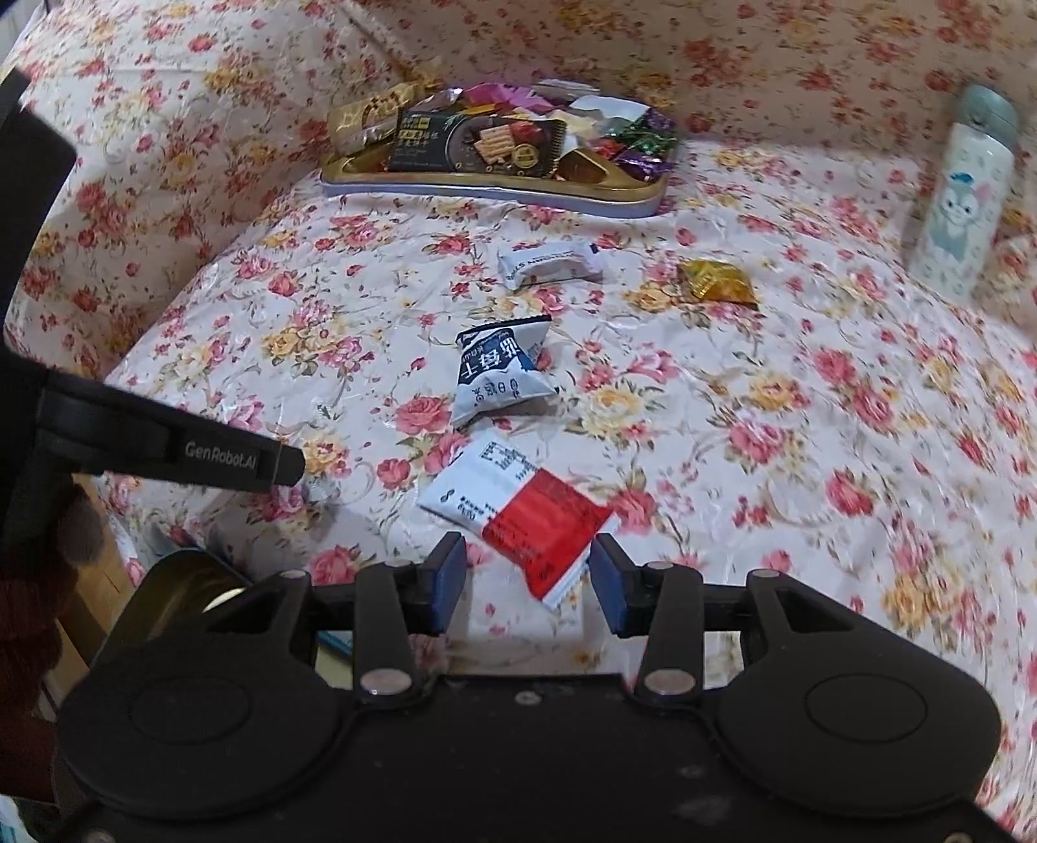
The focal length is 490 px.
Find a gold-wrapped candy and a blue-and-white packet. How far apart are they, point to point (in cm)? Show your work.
Gold-wrapped candy: pixel (716, 279), depth ~ 26.9 cm
Blue-and-white packet: pixel (499, 373), depth ~ 22.1 cm
Offset in the image plane ~ 14.2 cm
Depth offset = 26.9 - 22.1 = 4.8 cm
Distance = sqrt(offset in the image plane**2 + depth offset**2) = sqrt(14.2**2 + 4.8**2) = 15.0 cm
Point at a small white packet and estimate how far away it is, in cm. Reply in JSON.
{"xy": [551, 260], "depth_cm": 28.6}
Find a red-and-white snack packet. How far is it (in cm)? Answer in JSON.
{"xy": [518, 513], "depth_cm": 19.8}
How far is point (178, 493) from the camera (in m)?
0.214
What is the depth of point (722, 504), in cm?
20.5
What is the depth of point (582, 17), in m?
0.327
